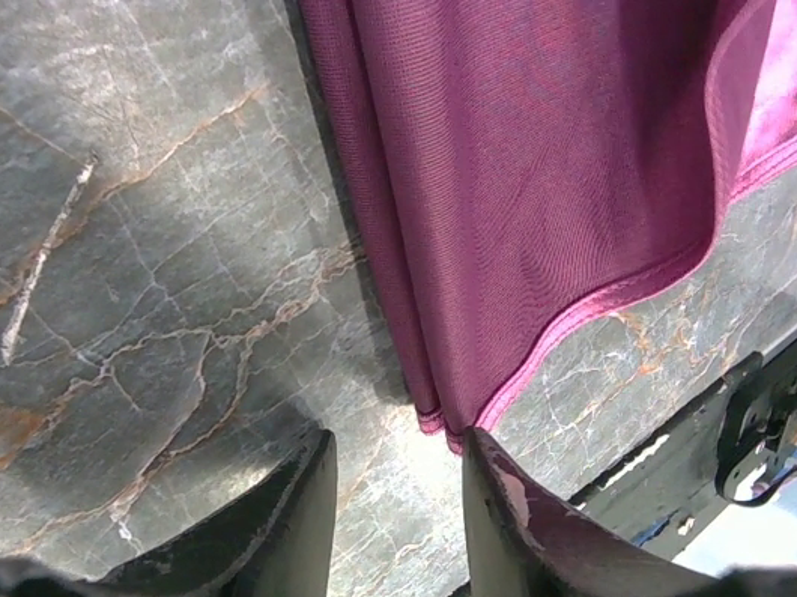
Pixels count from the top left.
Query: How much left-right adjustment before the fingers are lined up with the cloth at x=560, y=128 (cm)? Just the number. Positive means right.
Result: 3.9
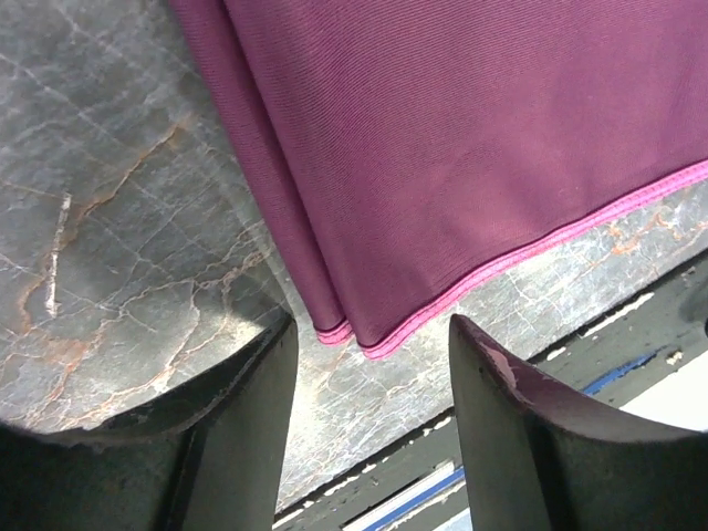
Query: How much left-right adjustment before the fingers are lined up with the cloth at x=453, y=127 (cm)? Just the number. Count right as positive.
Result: 2.3
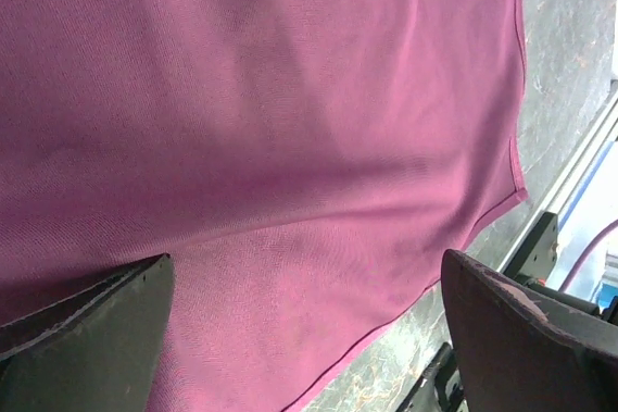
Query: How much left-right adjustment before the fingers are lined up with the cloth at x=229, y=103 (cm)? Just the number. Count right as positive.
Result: -2.4
